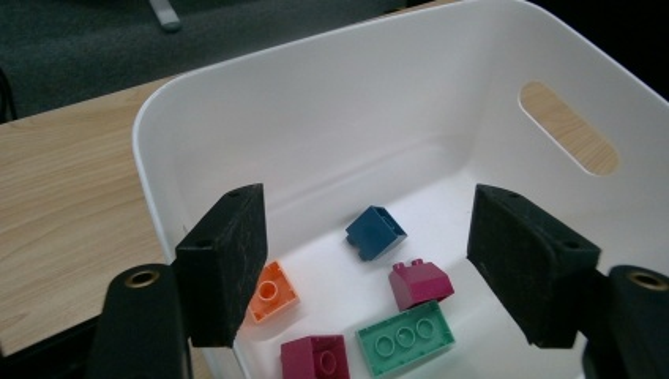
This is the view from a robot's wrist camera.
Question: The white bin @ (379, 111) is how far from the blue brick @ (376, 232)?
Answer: 9.3 centimeters

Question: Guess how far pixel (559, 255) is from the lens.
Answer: 6.7 centimeters

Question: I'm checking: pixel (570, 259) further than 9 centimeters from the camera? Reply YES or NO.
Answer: NO

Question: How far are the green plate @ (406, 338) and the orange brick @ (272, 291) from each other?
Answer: 9.8 centimeters

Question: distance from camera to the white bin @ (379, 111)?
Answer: 26.3 centimeters

